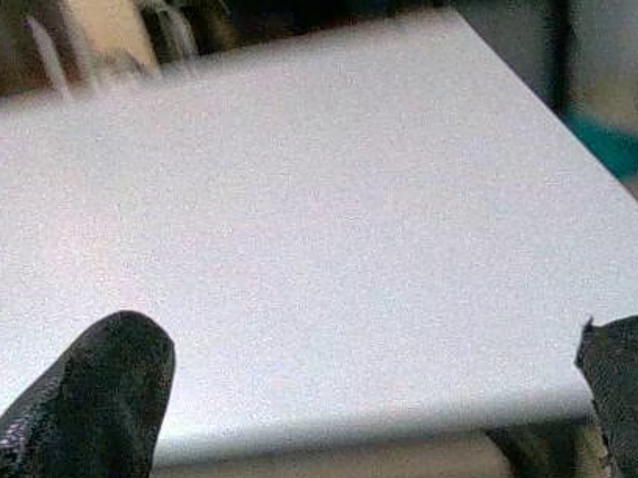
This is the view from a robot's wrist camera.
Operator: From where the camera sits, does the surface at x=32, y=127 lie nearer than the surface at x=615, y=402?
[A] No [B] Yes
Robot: A
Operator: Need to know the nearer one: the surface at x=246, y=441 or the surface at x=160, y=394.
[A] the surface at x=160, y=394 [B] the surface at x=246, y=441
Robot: A
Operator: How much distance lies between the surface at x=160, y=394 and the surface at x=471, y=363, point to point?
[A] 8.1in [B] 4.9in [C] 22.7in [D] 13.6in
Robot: A
